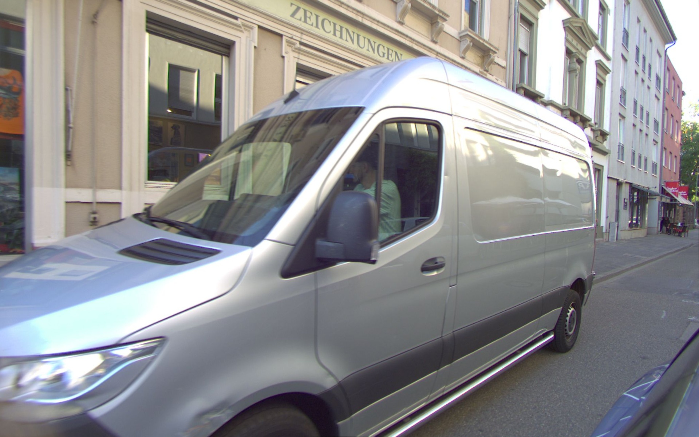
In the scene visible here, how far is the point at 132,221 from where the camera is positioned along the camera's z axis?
6.98ft

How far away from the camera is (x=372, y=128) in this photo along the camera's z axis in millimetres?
1721

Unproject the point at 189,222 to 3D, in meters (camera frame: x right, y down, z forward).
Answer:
(-0.80, 0.04, 1.86)

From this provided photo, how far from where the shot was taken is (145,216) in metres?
2.29

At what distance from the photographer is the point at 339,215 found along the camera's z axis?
1.69m

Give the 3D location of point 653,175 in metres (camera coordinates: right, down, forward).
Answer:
(20.60, -2.49, 24.11)

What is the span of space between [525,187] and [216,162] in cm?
266

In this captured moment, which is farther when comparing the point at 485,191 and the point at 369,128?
the point at 485,191

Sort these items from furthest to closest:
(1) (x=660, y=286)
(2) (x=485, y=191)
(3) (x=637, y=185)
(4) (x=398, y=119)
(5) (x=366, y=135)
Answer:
1. (3) (x=637, y=185)
2. (1) (x=660, y=286)
3. (2) (x=485, y=191)
4. (4) (x=398, y=119)
5. (5) (x=366, y=135)

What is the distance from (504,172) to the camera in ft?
9.35

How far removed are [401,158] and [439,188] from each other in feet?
1.01

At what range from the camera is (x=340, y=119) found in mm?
1961

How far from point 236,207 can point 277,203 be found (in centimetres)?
24

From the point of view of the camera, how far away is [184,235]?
64.1 inches

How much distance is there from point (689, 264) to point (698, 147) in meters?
44.9

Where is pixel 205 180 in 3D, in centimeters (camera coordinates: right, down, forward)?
(-118, -28, 306)

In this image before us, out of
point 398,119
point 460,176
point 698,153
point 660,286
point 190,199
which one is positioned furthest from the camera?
point 698,153

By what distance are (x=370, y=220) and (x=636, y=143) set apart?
1014 inches

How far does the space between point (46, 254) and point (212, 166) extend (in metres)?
1.51

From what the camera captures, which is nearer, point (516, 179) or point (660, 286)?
point (516, 179)

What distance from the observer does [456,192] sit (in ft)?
7.83

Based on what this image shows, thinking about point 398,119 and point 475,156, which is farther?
point 475,156

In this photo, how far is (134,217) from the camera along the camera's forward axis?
7.33 ft
